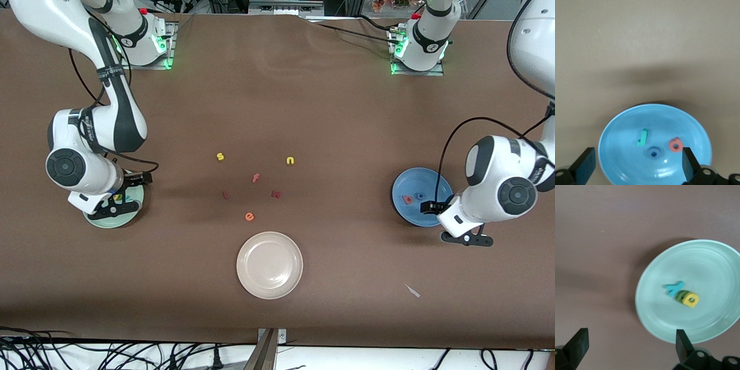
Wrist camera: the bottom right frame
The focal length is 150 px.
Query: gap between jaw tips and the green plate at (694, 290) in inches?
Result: Around 6.1 in, I'd say.
